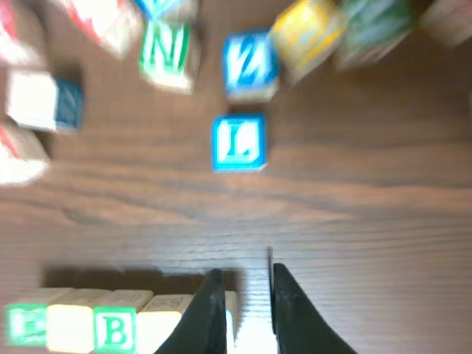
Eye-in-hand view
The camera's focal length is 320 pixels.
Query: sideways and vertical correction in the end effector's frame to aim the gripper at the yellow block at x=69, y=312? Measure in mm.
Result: 110 mm to the left; 95 mm down
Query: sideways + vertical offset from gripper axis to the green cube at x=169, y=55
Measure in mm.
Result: 43 mm to the left; 57 mm up
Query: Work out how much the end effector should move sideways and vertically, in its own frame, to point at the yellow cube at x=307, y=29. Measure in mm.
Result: 40 mm to the right; 72 mm up
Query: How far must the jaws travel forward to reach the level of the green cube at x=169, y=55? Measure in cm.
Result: 13.9 cm
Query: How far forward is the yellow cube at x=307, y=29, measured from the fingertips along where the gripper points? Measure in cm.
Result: 13.4 cm
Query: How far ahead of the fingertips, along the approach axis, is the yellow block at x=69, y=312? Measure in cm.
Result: 8.0 cm
